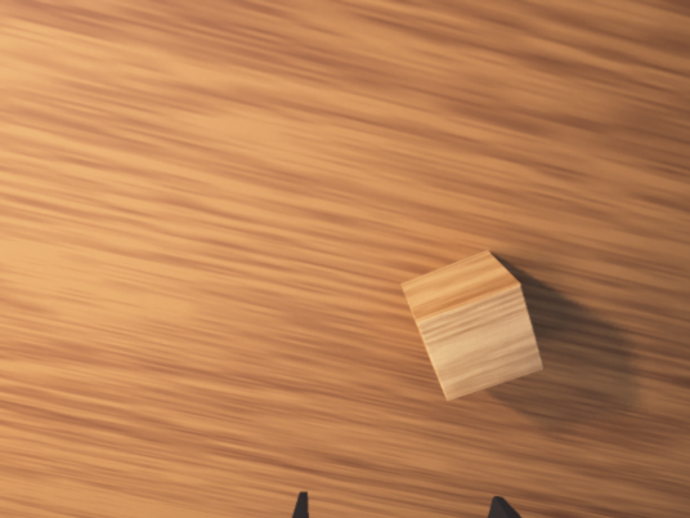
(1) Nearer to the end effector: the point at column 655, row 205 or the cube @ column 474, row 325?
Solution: The cube @ column 474, row 325
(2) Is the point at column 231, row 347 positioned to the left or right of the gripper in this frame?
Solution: Left
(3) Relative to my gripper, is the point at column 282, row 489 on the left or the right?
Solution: Left
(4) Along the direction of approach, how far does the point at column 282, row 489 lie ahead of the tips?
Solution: Approx. 13.5 centimeters
